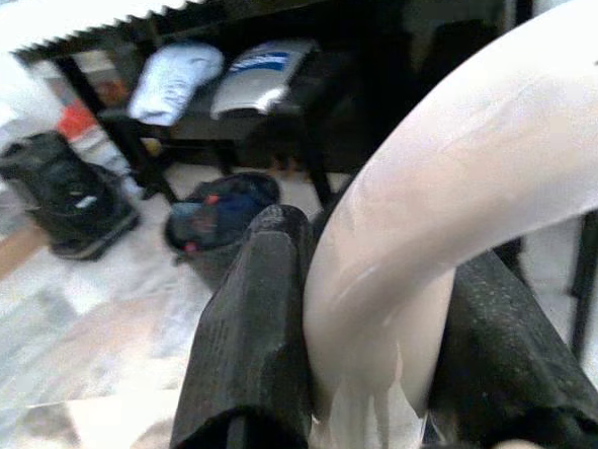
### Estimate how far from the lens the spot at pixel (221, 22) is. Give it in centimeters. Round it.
about 84 centimeters

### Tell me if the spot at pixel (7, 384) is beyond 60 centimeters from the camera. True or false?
true

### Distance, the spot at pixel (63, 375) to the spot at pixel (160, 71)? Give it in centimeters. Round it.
about 81 centimeters

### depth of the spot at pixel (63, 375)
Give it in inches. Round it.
about 42 inches

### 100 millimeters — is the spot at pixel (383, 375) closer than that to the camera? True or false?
true

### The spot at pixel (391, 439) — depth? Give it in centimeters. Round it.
about 7 centimeters

